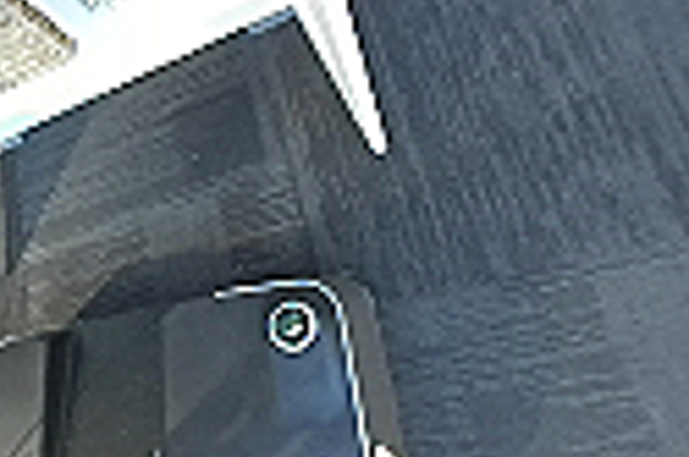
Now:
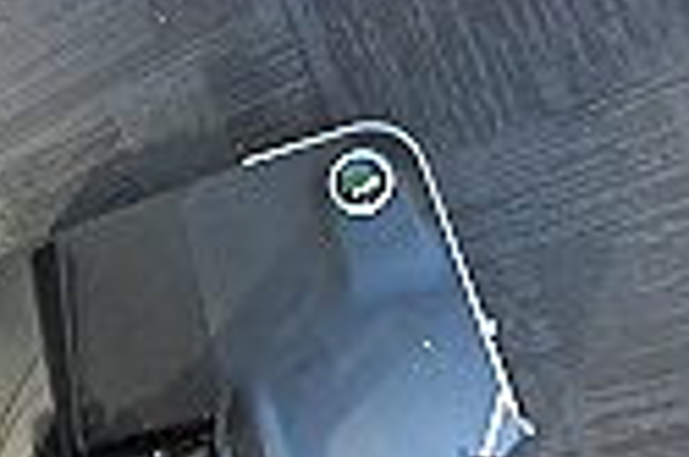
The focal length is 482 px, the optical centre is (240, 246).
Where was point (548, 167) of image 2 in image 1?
[490, 326]
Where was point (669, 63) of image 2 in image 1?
[596, 253]
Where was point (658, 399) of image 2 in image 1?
out of view
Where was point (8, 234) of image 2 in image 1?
[42, 312]
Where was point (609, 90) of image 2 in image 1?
[544, 268]
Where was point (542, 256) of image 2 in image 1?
[480, 403]
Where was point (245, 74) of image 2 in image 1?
[252, 209]
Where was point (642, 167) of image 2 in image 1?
[570, 338]
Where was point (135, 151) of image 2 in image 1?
[156, 258]
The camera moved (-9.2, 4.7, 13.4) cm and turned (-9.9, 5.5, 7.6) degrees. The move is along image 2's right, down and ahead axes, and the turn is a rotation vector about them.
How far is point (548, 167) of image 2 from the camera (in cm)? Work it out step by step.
In image 1: (490, 326)
Lens distortion: small
Corrected for the turn = (490, 326) rotated by (9.9, -5.5, -7.6) degrees = (435, 212)
Disparity in x = 435 - 548 = -113 px
Pixels from centre = 435 - 240 = 195 px
Depth = (focal length * move right - pixels from centre * move ahead) / disparity = (482 * (-9.2) - 195 * 13.4) / (-113) = (-4434.4 - 2613) / (-113) = -7047.4 / (-113) = 62.4 cm
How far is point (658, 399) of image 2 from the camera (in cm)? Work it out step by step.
In image 1: out of view, so can't triangulate
Depth: about 58.1 cm
